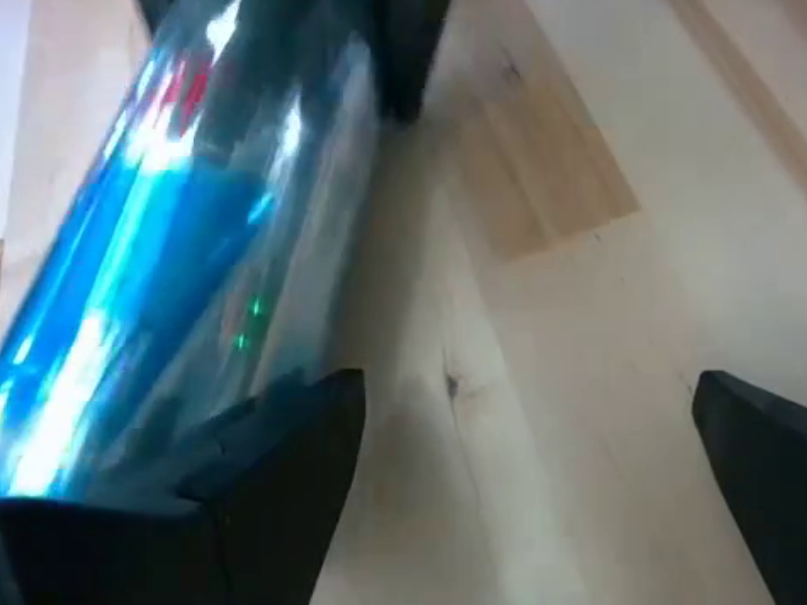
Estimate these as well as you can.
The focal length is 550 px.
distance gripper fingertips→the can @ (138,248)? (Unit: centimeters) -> 7.4 centimeters
